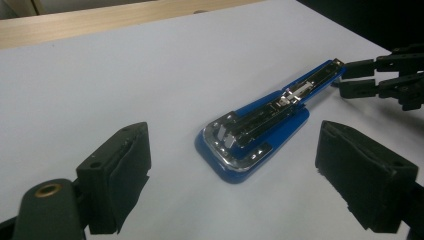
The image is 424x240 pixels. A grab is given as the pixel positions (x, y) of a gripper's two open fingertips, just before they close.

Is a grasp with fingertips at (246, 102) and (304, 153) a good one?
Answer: Yes

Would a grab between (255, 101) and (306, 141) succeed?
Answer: Yes

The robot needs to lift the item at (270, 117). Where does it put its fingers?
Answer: [[267, 96], [309, 132]]

